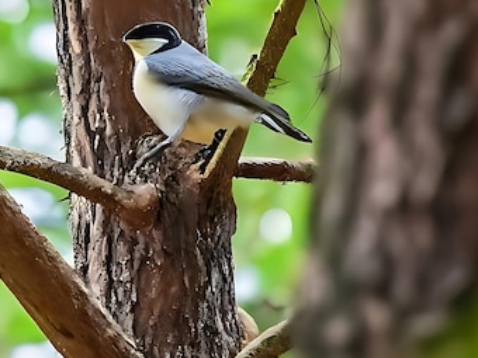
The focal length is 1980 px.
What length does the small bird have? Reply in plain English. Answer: Physically, the small bird is about 0.13 m in length.
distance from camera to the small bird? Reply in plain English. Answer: The depth of the small bird is 1.23 m.
